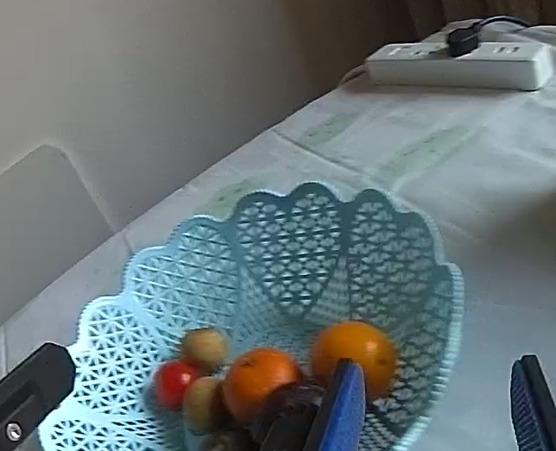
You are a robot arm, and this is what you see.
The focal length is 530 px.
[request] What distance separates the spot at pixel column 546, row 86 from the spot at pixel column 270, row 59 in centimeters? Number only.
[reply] 49.2
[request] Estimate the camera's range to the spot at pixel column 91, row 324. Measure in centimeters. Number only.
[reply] 29.4
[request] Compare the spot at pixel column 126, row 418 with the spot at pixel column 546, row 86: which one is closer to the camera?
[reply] spot at pixel column 126, row 418
